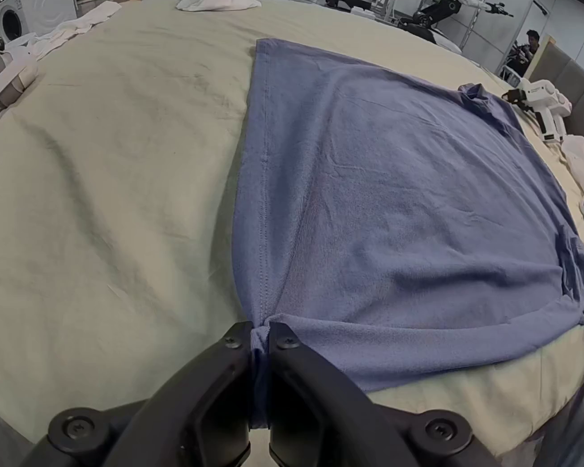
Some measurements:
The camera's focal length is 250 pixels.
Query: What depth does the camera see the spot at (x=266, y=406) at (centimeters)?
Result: 8.8 centimeters or so.
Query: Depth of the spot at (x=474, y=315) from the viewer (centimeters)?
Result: 18.2 centimeters.
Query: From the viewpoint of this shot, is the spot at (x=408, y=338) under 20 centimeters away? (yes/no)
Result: yes
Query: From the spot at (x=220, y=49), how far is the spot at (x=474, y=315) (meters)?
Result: About 0.475 meters.
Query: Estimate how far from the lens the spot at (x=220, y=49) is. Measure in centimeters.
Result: 32.1 centimeters, roughly.
